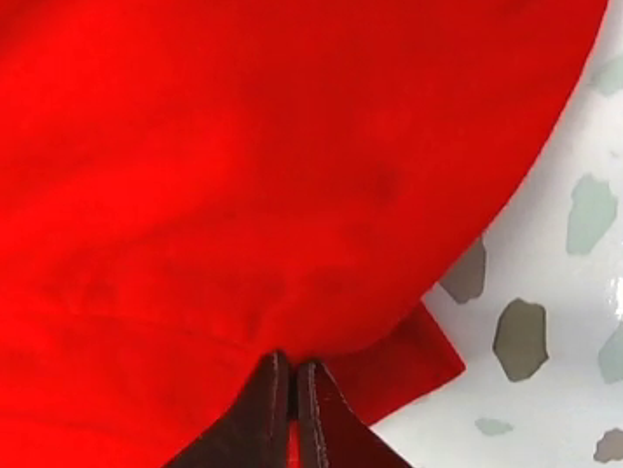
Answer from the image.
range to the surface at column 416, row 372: 16.2 cm
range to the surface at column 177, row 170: 15.8 cm
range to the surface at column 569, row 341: 15.5 cm
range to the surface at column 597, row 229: 14.7 cm
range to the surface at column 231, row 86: 15.1 cm
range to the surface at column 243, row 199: 15.8 cm
